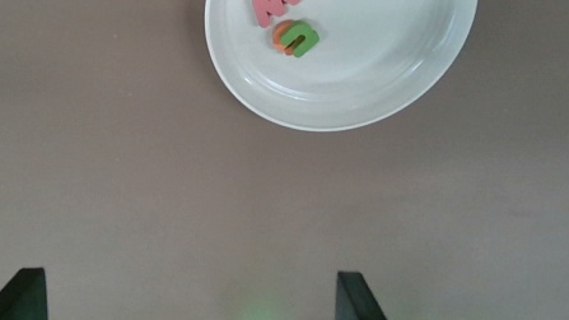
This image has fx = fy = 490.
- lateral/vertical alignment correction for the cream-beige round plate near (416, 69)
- right by 164 millimeters / up by 59 millimeters
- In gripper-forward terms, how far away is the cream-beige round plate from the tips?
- 237 millimeters
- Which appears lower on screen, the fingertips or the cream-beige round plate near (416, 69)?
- the fingertips
